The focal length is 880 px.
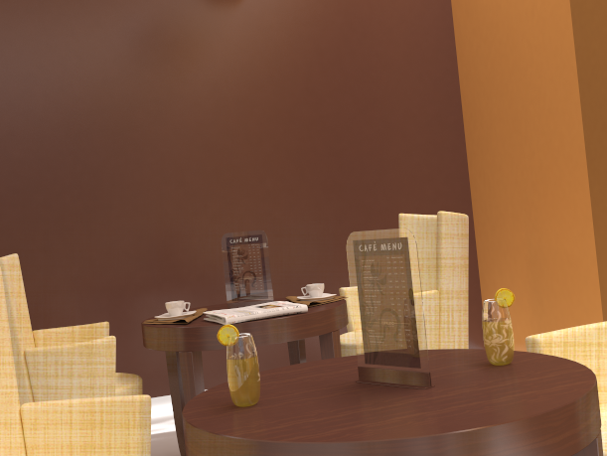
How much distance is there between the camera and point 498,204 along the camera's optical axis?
5.11 m

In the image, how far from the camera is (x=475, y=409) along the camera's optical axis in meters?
1.61

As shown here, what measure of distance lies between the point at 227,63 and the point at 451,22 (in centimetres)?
144

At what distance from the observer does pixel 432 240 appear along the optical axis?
14.4ft

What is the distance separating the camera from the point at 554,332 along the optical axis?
2.42 meters

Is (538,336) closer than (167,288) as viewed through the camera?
Yes

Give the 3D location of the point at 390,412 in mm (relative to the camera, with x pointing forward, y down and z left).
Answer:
(1659, 345, -164)

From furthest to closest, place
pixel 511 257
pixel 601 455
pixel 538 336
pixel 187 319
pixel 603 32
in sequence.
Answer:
1. pixel 511 257
2. pixel 603 32
3. pixel 187 319
4. pixel 538 336
5. pixel 601 455

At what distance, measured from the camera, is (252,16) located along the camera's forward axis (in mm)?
5262

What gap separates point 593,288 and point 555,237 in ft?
1.35

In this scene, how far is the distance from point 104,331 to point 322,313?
103 centimetres

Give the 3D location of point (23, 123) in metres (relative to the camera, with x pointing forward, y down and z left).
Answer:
(4.90, -0.58, 1.56)

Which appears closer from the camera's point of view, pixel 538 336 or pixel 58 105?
pixel 538 336

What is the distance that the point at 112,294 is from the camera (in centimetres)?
504

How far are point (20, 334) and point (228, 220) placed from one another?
6.97 ft

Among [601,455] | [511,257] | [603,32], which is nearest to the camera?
[601,455]

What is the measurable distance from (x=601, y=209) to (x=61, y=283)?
2.90 meters

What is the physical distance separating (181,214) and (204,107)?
25.3 inches

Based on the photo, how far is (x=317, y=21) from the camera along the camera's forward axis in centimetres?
534

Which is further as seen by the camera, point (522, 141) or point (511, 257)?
point (511, 257)

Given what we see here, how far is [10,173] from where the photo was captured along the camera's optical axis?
16.0ft

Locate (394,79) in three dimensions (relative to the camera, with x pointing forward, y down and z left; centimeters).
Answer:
(544, -92, -57)

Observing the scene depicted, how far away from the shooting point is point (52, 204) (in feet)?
16.2
